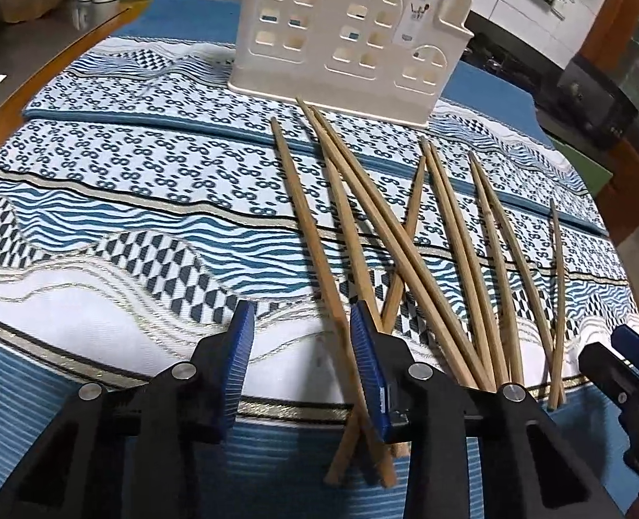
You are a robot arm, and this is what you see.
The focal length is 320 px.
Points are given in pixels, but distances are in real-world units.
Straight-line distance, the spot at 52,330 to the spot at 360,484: 15.6cm.
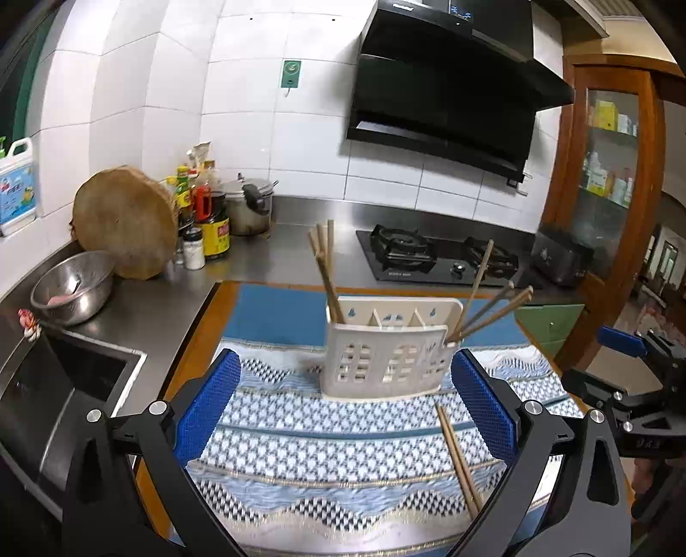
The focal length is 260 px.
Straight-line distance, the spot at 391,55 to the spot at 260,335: 105.4cm.
